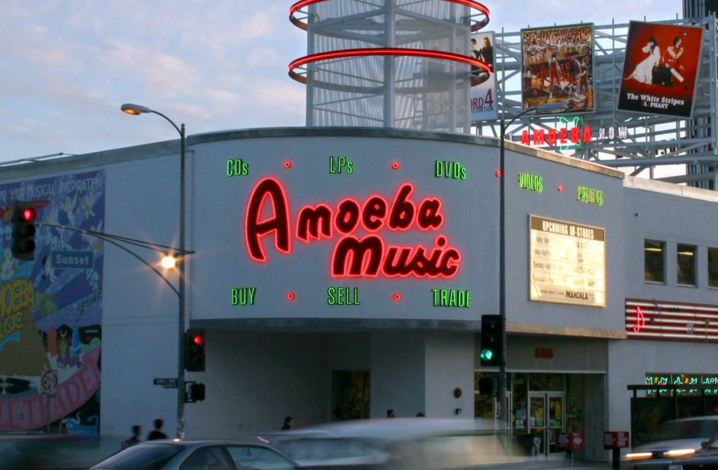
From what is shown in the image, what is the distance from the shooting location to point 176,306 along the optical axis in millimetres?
35175

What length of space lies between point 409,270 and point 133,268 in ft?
26.4

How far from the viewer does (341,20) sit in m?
41.2

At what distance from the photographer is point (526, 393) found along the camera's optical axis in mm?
38800

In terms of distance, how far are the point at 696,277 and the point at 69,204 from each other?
21.0 meters

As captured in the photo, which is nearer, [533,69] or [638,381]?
[638,381]

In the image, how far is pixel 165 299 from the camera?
116 ft

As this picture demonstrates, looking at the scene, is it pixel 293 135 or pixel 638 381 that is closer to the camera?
pixel 293 135

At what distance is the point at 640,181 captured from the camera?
138 ft

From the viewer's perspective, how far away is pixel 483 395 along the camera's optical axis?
35596 mm

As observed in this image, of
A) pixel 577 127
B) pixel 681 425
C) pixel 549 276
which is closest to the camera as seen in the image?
pixel 681 425

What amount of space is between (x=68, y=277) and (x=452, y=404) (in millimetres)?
11900

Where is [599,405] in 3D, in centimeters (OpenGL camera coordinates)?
(759, -538, -4063)

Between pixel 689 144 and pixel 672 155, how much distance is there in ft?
3.34

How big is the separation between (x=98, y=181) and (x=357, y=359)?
9.11 m

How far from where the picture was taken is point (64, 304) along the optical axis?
38.2 meters

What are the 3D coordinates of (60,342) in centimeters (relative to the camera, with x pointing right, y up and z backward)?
(-868, -311, -3803)

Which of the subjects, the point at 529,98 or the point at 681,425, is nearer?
the point at 681,425

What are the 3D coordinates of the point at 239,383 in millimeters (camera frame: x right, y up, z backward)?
(-3322, -4116, -36074)

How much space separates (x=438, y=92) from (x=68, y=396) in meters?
14.7

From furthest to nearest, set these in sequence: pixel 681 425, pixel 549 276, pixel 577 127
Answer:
pixel 577 127 → pixel 549 276 → pixel 681 425

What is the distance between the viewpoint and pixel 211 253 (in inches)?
1361

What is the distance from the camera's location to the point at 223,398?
35.6 meters
